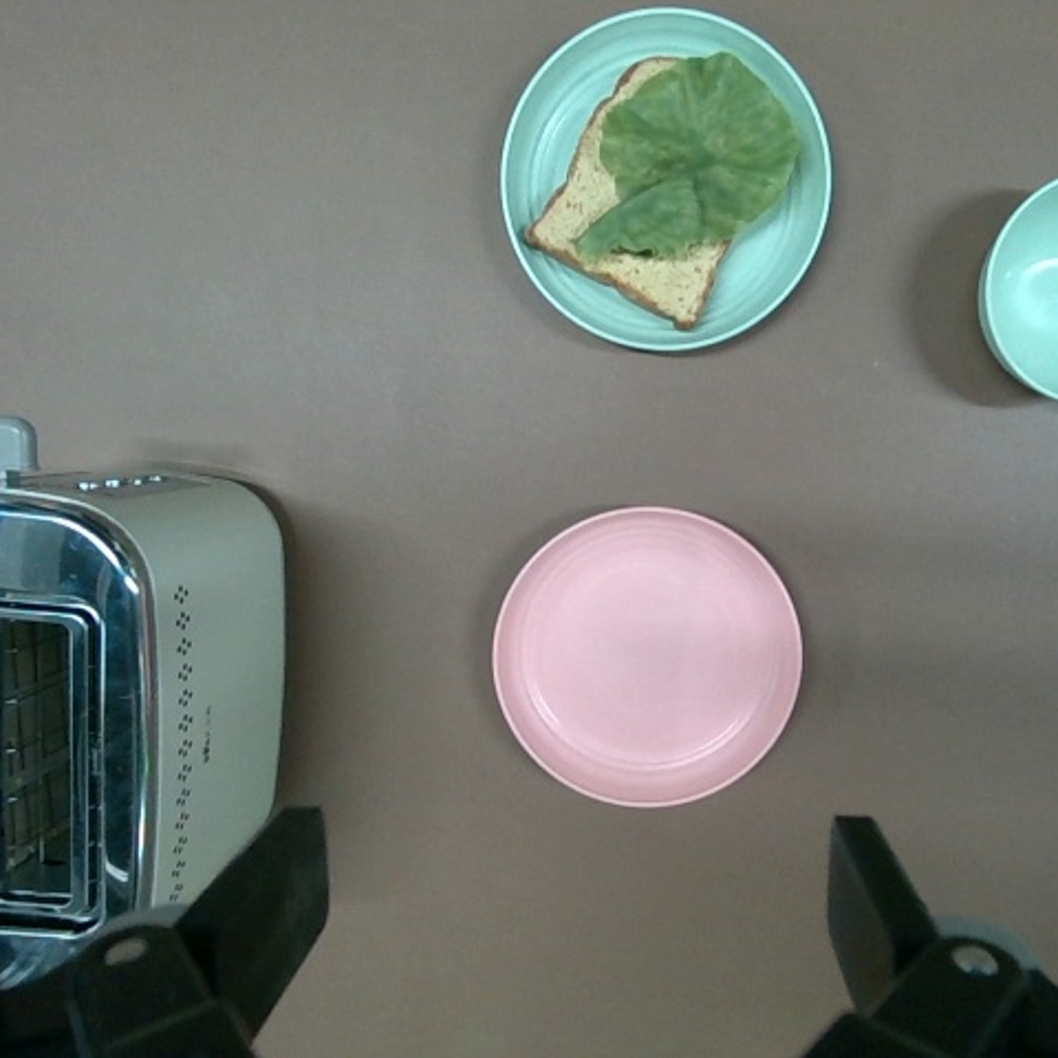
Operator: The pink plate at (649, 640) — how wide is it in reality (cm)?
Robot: Best guess: 19.9 cm.
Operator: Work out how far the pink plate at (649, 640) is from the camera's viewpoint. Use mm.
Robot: Roughly 570 mm from the viewpoint.
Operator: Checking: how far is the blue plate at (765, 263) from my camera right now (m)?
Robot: Approximately 0.532 m.
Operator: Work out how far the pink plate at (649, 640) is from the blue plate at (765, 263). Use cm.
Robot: Straight line: 25.3 cm.
